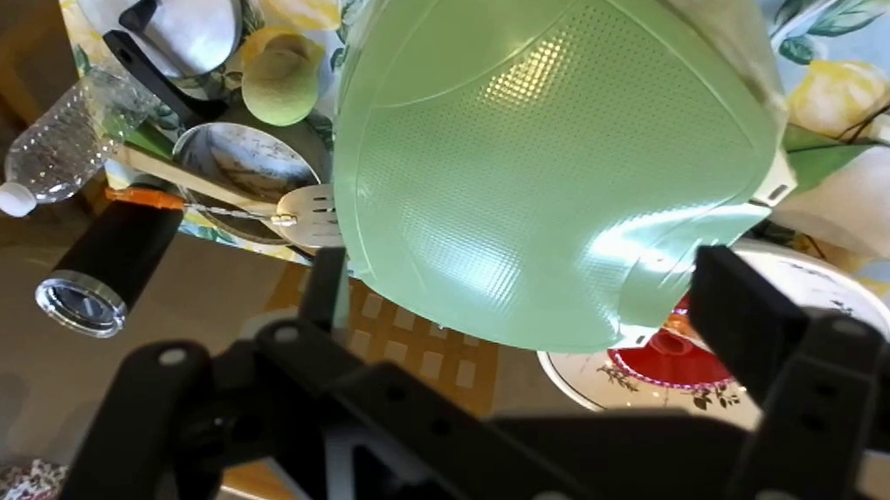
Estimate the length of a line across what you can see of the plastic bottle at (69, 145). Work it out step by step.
Actual span ≈ 6.4 cm
Edge pixels: (41, 117), (95, 171)
Span in the image = sqrt((95 - 41)^2 + (171 - 117)^2) = 76 px
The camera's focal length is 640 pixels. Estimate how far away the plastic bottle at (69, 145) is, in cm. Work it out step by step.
Depth = focal length * actual span / span in the image = 640 * 6.4 / 76 = 53.9 cm
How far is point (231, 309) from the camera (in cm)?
165.0
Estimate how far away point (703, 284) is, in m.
0.15
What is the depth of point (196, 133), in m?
0.62
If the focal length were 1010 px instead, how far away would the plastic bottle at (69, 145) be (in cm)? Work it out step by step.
Depth = focal length * actual span / span in the image = 1010 * 6.4 / 76 = 85.1 cm
